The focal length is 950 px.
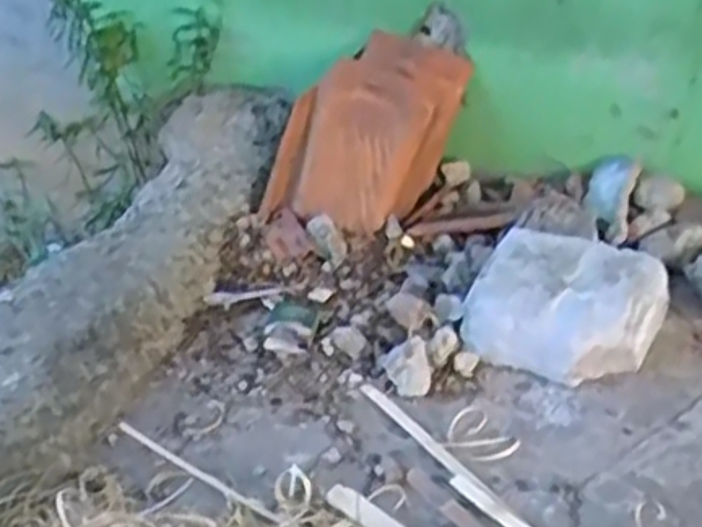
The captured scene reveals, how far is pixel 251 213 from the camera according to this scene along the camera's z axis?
5.224 feet

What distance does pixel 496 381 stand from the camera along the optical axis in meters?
1.285

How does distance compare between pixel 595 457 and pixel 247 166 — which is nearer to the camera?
pixel 595 457

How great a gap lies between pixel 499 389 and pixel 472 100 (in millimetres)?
696

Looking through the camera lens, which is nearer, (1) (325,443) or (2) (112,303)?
(1) (325,443)

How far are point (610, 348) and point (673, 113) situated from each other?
20.97 inches

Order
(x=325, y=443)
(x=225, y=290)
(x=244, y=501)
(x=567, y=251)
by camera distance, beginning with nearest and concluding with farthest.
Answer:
1. (x=244, y=501)
2. (x=325, y=443)
3. (x=567, y=251)
4. (x=225, y=290)

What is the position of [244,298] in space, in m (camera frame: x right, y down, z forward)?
(-0.165, 0.054, 1.474)

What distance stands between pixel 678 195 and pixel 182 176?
81.9 centimetres

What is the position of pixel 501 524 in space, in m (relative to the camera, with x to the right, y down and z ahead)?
(0.164, 0.285, 1.046)

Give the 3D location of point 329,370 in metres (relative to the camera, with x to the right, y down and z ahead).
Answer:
(-0.031, 0.148, 1.325)

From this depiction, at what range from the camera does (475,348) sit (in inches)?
51.44

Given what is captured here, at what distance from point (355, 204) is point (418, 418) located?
45.0 cm

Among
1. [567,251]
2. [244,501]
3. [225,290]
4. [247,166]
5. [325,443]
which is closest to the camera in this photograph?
[244,501]

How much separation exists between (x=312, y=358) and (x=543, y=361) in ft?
1.044

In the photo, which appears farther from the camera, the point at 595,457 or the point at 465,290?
the point at 465,290

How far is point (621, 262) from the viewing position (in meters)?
1.308

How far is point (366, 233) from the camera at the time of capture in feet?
5.048

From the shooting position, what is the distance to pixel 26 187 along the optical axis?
2222mm

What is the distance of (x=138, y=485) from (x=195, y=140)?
2.474 feet

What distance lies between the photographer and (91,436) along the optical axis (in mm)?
1220

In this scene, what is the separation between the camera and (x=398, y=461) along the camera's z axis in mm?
1162

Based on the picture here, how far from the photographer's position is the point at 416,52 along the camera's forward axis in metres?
1.583
